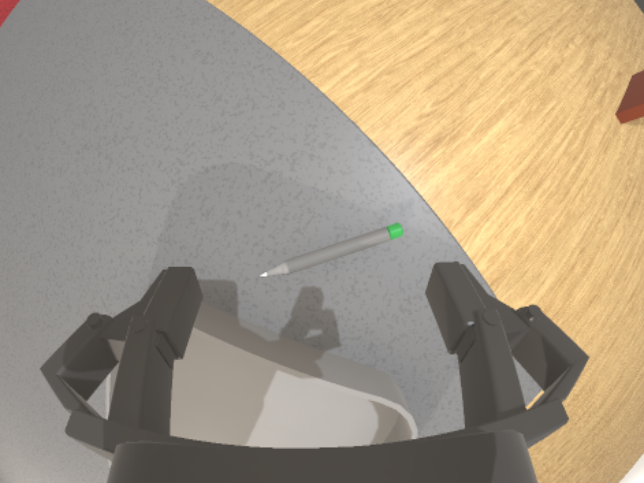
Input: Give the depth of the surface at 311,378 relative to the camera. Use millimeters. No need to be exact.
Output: 147
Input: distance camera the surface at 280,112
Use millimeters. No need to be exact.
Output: 180
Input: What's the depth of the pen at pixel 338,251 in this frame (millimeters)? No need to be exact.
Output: 175
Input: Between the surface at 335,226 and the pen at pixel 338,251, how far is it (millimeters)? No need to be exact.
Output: 18
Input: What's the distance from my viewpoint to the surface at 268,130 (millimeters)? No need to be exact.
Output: 181
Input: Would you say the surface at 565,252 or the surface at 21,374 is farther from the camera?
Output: surface at 565,252
